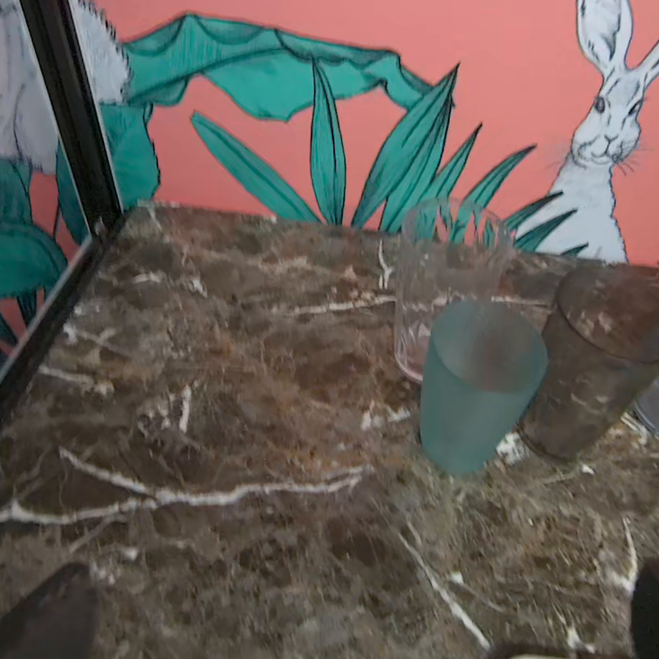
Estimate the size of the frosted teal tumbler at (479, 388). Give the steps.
Real span ≈ 12.7 cm
Opposite edges: (460, 474), (498, 304)
Span in pixels = √((498 - 460)² + (474 - 304)²) = 174 px
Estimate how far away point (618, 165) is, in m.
0.57
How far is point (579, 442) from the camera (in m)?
0.41
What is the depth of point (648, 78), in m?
0.51
